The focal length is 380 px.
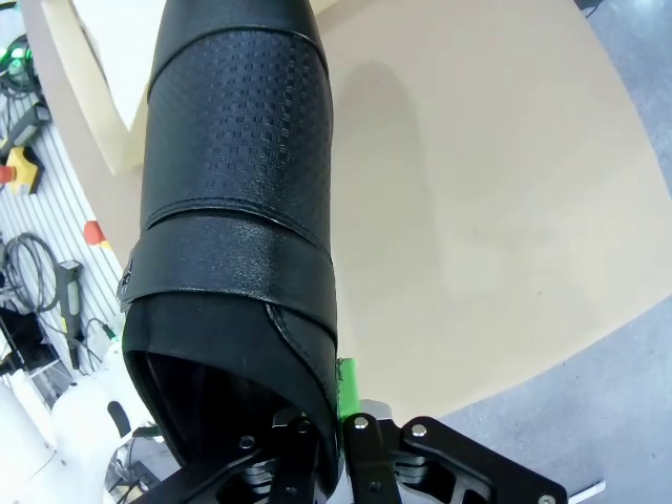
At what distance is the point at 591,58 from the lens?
0.26 meters

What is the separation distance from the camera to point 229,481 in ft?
0.28

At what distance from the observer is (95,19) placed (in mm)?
337

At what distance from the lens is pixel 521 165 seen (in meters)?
0.31

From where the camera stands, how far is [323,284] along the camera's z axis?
4.33 inches

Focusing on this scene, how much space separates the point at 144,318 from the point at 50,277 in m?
0.82

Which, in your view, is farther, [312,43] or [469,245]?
[469,245]

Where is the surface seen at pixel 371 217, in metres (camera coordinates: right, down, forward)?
(0.035, -0.041, 0.352)

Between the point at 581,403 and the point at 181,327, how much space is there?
5.263ft

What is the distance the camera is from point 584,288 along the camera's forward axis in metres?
0.32

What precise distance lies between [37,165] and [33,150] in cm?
4.5

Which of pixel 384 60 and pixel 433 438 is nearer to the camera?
pixel 433 438

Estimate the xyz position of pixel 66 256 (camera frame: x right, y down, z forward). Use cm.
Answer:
(-54.6, -1.1, 64.5)

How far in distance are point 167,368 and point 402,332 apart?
0.963 feet

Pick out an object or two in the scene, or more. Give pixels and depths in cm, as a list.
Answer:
- shoe (235, 159): 10.0 cm

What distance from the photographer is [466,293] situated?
34.9 cm

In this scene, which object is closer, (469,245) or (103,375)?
(469,245)

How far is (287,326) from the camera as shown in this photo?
0.308ft
